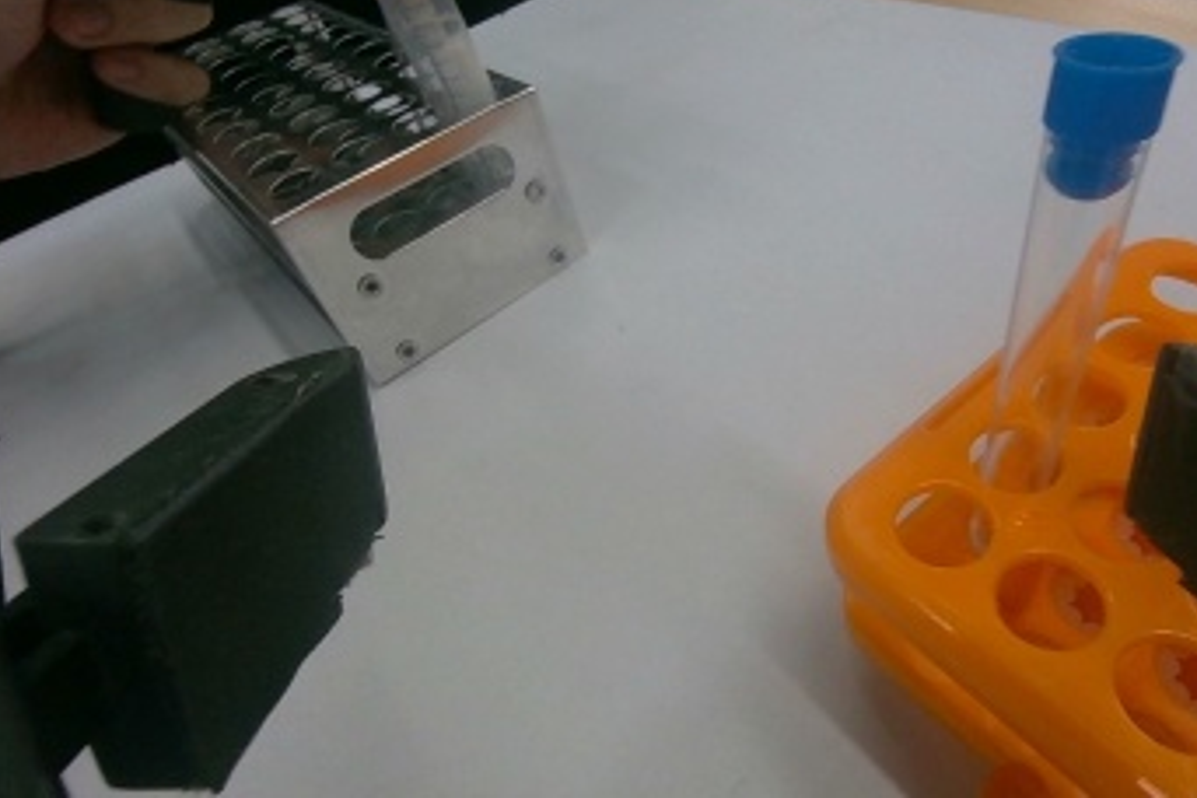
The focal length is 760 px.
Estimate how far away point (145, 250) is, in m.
0.40
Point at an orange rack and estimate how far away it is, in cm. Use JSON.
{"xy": [1023, 610], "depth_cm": 13.6}
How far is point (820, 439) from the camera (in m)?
0.23
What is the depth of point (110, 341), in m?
0.34
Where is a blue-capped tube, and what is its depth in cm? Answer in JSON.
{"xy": [1114, 68], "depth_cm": 10.0}
